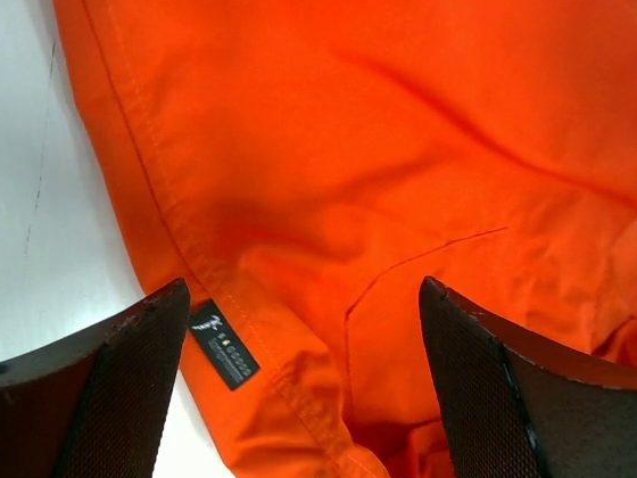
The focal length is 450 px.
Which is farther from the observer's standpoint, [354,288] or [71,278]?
[354,288]

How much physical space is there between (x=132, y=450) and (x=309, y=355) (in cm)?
10.2

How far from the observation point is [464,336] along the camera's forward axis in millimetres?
106

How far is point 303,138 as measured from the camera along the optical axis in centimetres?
19.6

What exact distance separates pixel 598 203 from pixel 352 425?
23.8cm

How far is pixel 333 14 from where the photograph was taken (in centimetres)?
18.8

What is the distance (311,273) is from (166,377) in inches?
3.70

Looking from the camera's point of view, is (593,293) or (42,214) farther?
(593,293)

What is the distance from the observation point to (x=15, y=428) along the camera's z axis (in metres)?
0.06

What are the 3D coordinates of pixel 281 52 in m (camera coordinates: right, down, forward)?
(-0.016, -0.077, 0.182)

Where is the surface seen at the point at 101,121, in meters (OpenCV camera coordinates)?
(-0.076, -0.041, 0.152)

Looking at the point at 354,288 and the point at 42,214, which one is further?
the point at 354,288

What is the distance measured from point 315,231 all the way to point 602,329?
0.29 metres

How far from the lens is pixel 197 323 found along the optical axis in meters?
0.17

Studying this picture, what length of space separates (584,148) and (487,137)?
0.09 meters

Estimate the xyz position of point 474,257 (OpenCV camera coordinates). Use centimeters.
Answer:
(9.3, 1.1, 26.9)

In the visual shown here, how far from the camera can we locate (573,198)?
305mm

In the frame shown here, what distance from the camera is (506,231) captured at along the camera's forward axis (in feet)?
0.92

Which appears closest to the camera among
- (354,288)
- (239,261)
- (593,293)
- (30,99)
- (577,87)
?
(30,99)

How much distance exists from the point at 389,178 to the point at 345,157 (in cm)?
2.9

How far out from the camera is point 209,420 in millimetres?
186

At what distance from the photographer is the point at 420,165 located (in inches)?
9.21

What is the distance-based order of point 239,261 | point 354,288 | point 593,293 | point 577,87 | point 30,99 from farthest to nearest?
point 593,293, point 577,87, point 354,288, point 239,261, point 30,99
